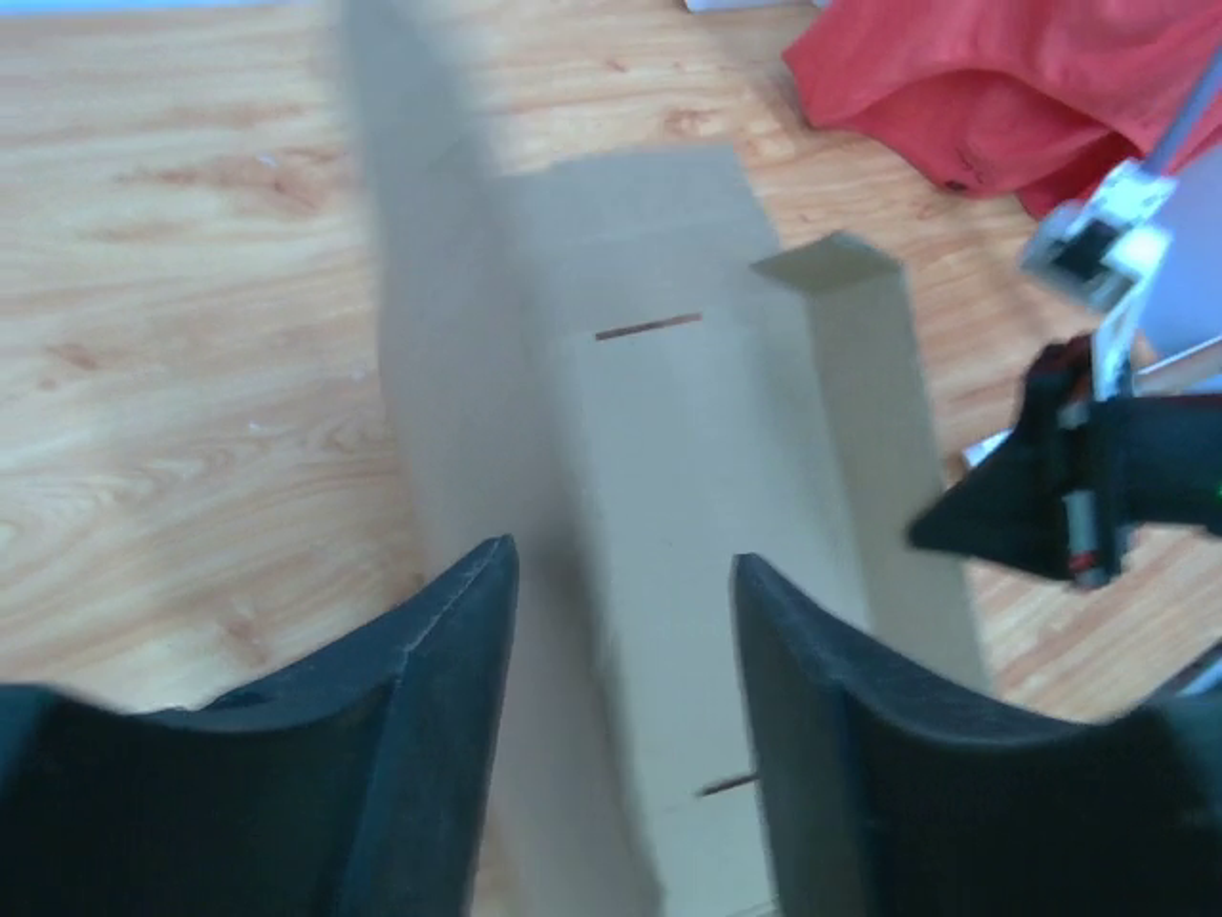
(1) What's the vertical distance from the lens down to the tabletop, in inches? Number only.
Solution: 16.7
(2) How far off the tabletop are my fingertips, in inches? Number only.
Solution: 11.3
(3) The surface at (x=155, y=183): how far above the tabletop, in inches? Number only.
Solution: 0.0
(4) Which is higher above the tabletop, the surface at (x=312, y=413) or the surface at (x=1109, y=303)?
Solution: surface at (x=1109, y=303)
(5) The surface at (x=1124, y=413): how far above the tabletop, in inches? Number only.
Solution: 8.8
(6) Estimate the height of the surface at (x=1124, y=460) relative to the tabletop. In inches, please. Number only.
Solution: 8.7
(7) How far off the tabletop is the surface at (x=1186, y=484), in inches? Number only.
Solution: 9.2
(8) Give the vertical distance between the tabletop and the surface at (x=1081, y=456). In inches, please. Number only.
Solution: 8.4
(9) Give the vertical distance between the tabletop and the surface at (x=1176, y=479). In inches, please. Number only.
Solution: 9.2
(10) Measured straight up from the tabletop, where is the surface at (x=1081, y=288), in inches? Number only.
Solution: 9.7
